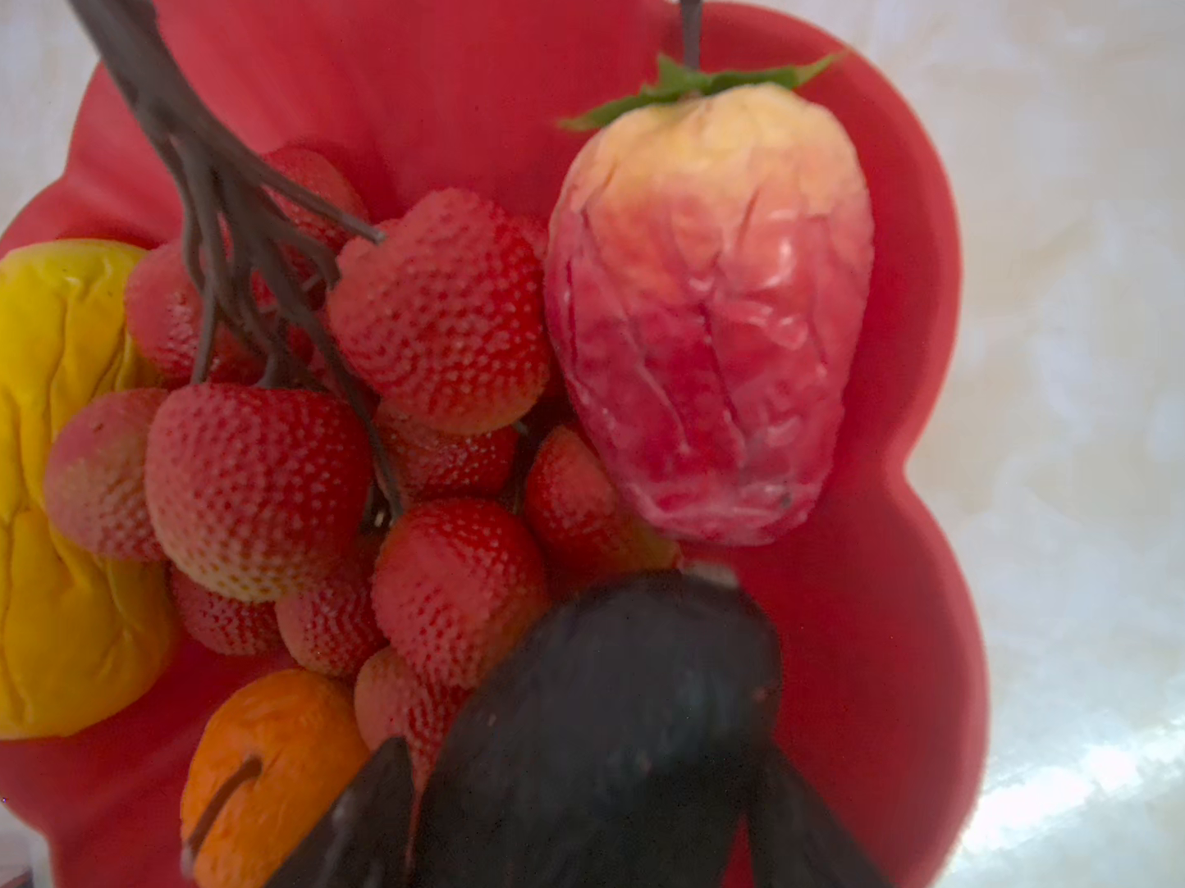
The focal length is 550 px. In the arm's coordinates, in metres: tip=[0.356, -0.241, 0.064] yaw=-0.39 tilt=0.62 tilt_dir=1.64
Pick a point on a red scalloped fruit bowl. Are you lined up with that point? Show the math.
Red scalloped fruit bowl: at (415, 68)
Going straight down, the gripper lands at: (568, 774)
Offset right in the image ≈ -0.046 m
Offset up in the image ≈ 0.144 m
Image right, in the arm's axes = (cos(yaw), sin(yaw)) = (cos(-0.39), sin(-0.39)) = (0.925, -0.380)
Image up, in the arm's axes = (-sin(yaw), cos(yaw)) = (0.380, 0.925)
Move = offset right * image right + offset up * image up = -0.046 * (0.925, -0.380) + 0.144 * (0.380, 0.925) = (0.012, 0.151) m
New position = tip + move = (0.356, -0.241) + (0.012, 0.151) = (0.368, -0.090) m
Distance to move = sqrt(0.012^2 + 0.151^2) = 0.151 m
Lined up (within 0.02 m)? 0.151 >= 0.02, so no
